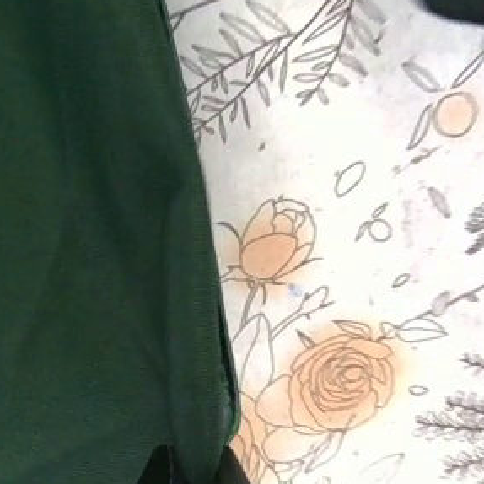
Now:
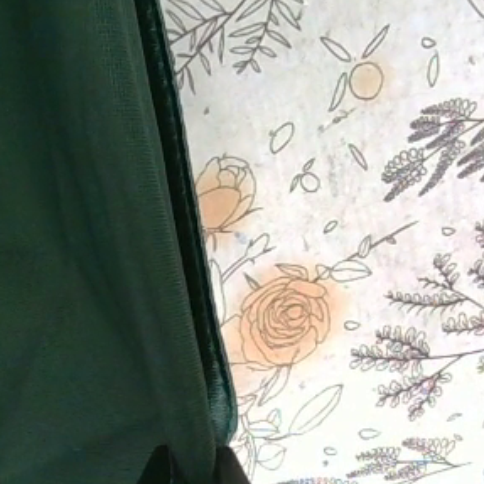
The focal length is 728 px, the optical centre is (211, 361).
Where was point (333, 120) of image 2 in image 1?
[411, 160]
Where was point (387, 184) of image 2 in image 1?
[471, 234]
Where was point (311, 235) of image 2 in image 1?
[377, 289]
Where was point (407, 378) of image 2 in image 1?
[479, 449]
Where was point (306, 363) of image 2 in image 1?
[362, 429]
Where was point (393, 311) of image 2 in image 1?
[468, 375]
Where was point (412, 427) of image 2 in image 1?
out of view
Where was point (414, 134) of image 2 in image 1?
out of view
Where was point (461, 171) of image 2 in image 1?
out of view
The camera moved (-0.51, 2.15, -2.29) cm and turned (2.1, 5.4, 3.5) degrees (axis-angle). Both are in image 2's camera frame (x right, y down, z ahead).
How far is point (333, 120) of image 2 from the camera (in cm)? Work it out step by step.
Match in image 1: (411, 160)
Lens distortion: small
Corrected for the turn = (411, 160) rotated by (-2.1, -5.4, -3.5) degrees = (326, 183)
Parallax in y = 183 - 120 = 63 px
Pixels from centre = 183 - 361 = -178 px
Depth = (focal length × move down - pixels from centre × move ahead) / parallax = (728 × 2.15 - (-178) × (-2.29)) / 63 = (1565.2 - 407.62) / 63 = 1157.58 / 63 = 18.4 cm
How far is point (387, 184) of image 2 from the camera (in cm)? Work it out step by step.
Match in image 1: (471, 234)
Lens distortion: small
Corrected for the turn = (471, 234) rotated by (-2.1, -5.4, -3.5) degrees = (388, 251)
Parallax in y = 251 - 184 = 67 px
Pixels from centre = 251 - 361 = -110 px
Depth = (focal length × move down - pixels from centre × move ahead) / parallax = (728 × 2.15 - (-110) × (-2.29)) / 67 = (1565.2 - 251.9) / 67 = 1313.3 / 67 = 19.6 cm
